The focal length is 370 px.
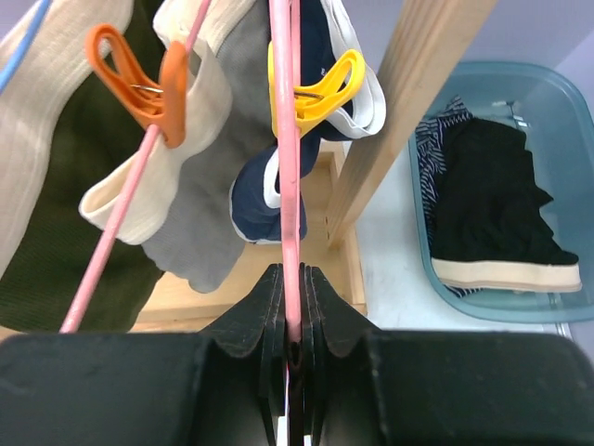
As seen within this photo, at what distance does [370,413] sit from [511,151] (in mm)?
609

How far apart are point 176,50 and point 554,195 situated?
55.5cm

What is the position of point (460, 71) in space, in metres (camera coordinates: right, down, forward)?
(0.242, -0.220, 0.530)

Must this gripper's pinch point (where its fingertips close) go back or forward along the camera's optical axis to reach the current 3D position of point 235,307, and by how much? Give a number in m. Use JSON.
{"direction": "back", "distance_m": 0.054}

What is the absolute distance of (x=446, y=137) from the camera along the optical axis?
54.5 cm

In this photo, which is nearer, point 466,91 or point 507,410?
point 507,410

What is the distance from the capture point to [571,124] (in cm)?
50.2

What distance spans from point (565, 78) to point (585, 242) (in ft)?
0.770

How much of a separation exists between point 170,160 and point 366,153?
0.176 metres

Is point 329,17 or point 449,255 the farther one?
point 449,255

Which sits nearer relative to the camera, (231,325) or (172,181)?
(231,325)

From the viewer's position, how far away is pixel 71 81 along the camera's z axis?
18.6cm

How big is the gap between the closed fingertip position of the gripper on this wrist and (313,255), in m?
0.349

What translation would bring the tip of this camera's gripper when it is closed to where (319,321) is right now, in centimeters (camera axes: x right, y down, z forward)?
(0.9, 0.4, -6.4)

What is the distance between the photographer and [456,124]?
550 mm

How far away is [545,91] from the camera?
529 mm

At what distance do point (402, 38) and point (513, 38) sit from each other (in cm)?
40.0

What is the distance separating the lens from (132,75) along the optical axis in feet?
0.448

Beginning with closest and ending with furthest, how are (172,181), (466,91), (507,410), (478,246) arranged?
(507,410) < (172,181) < (478,246) < (466,91)

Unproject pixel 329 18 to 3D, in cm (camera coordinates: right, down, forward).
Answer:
(1.7, -10.4, 18.5)

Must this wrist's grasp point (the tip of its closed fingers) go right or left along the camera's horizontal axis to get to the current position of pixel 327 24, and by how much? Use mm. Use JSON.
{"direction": "right", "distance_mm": 19}

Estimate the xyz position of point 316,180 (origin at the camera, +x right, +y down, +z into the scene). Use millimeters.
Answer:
(32, -59, 531)

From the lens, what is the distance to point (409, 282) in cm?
50.0

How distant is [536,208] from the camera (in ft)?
1.594

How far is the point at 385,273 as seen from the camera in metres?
0.501

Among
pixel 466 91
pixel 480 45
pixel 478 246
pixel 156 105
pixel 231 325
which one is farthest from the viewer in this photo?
pixel 466 91

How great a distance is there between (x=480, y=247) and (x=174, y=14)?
0.428m
